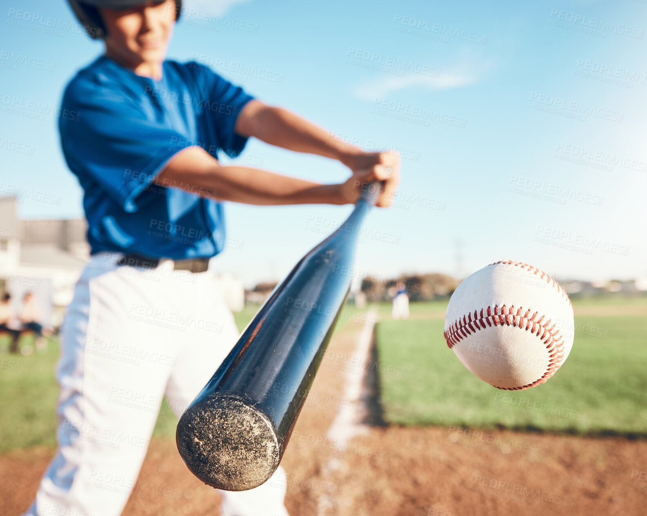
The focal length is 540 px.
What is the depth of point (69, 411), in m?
1.03
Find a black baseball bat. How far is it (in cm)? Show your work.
Location: (271, 368)
Endpoints: (206, 482), (377, 182)
Size in pixels = sqrt((377 - 206)^2 + (482 - 182)^2) = 345 px
Real size ≈ 44.6 cm
Depth = focal length * real size / size in pixels = 540 * 44.6 / 345 = 69.8 cm
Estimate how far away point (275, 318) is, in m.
0.76
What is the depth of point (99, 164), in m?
1.05
